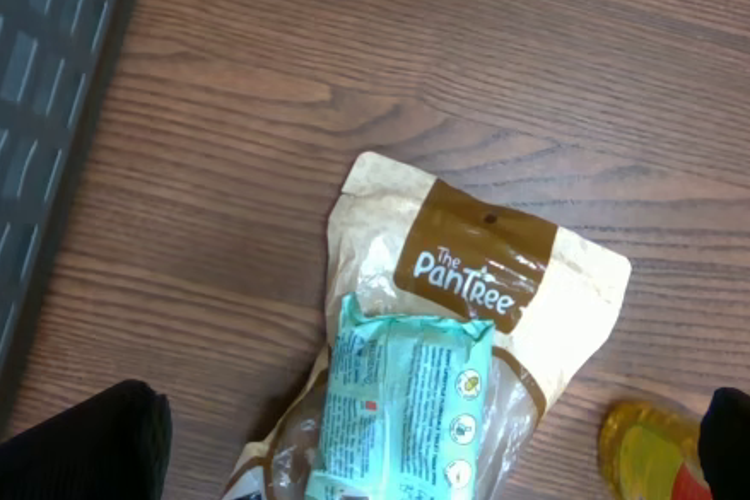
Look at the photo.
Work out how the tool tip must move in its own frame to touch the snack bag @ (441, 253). 8 millimeters to the right, then 62 millimeters down, then 165 millimeters forward.
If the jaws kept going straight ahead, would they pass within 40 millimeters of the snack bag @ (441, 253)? Nope.
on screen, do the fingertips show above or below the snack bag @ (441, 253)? Below.
